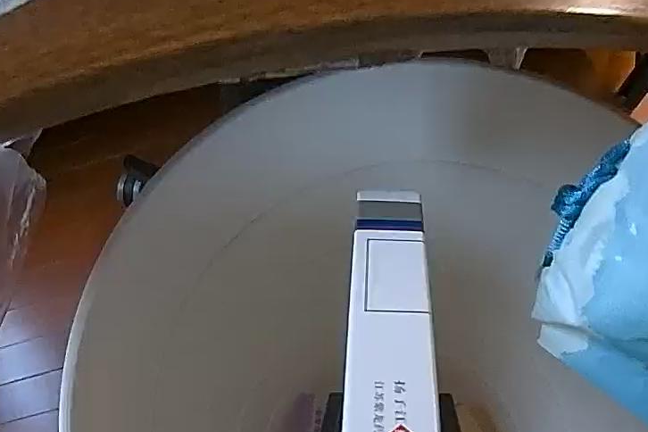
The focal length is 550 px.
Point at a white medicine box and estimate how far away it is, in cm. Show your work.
Location: (390, 379)
Opposite edges: (343, 398), (437, 398)
Apparent size = 437 - 343 = 94 px
True size ≈ 1.7 cm
Depth = focal length · true size / apparent size = 550 · 1.7 / 94 = 9.9 cm
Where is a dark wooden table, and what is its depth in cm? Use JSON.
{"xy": [303, 58], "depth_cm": 11.6}
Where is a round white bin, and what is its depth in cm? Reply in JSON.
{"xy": [179, 345], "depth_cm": 16.0}
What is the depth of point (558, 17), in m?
0.13
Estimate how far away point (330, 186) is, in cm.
18.8
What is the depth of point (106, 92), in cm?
9.9
